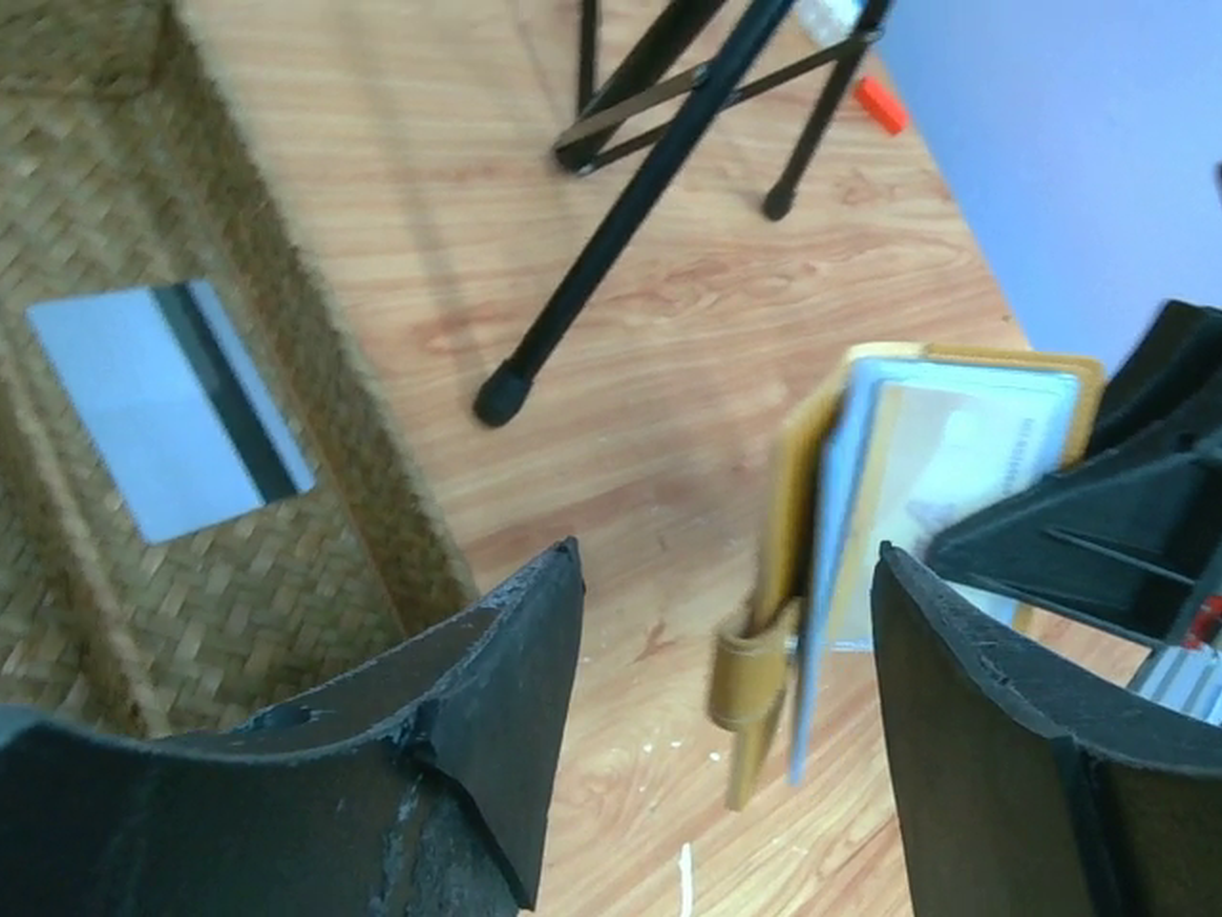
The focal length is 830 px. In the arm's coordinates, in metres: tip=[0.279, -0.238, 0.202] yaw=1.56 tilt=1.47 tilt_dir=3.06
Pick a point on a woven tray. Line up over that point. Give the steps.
Woven tray: pixel (88, 190)
Where the gripper would land: (393, 749)
Error right in the image ≈ -0.145 m
Error up in the image ≈ 0.163 m
Image right, in the arm's axes = (cos(yaw), sin(yaw)) = (cos(1.56), sin(1.56)) = (0.011, 1.000)
Image up, in the arm's axes = (-sin(yaw), cos(yaw)) = (-1.000, 0.011)
Move = error right × image right + error up × image up = -0.145 × (0.011, 1.000) + 0.163 × (-1.000, 0.011) = (-0.165, -0.143) m
New position = tip + move = (0.279, -0.238) + (-0.165, -0.143) = (0.114, -0.381) m
Length of the move = √((-0.165)² + (-0.143)²) = 0.218 m
Already lined up (within 0.02 m)? 0.218 ≥ 0.02, so no
